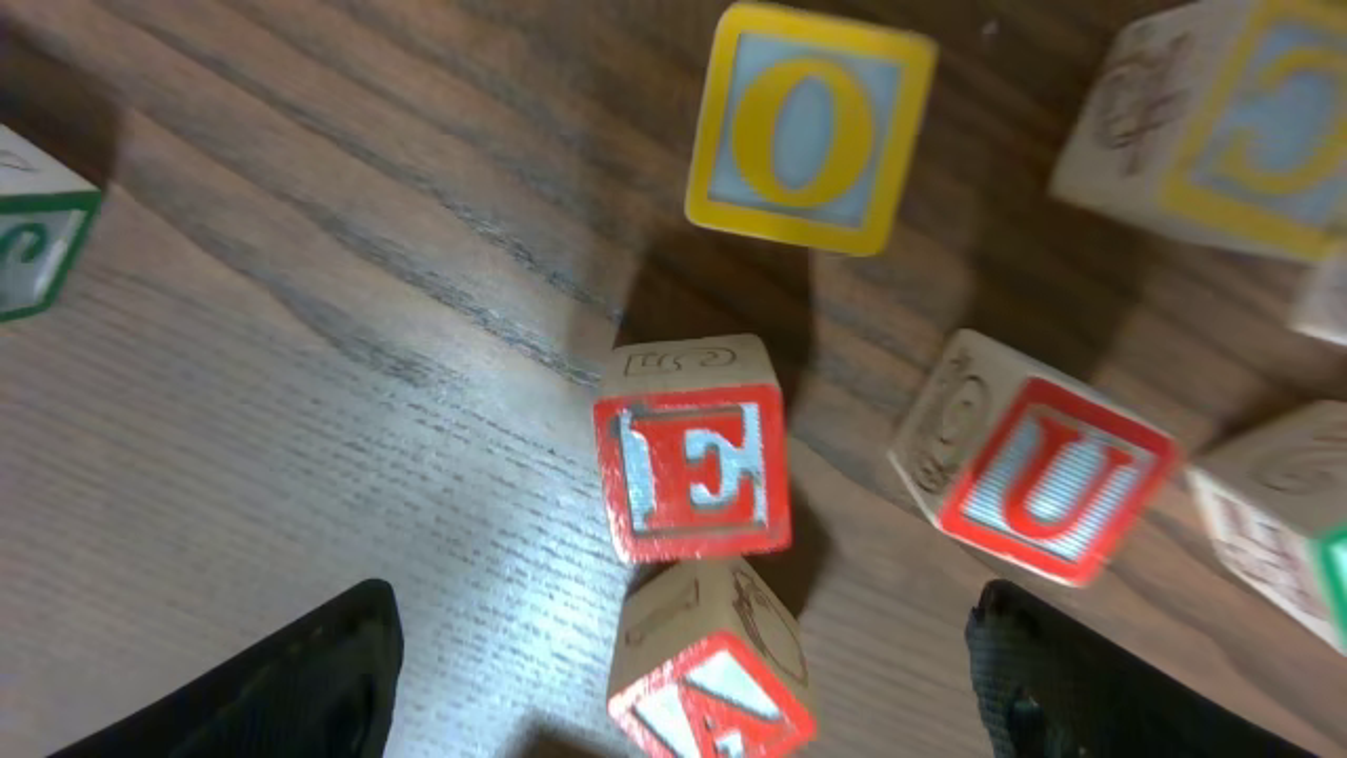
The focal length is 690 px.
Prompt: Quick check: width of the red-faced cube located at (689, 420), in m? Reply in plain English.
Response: It's about 0.030 meters across.

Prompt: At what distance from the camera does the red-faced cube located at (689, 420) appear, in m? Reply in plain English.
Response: That's 0.108 meters.

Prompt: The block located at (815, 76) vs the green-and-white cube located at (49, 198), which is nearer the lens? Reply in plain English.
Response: The block is closer.

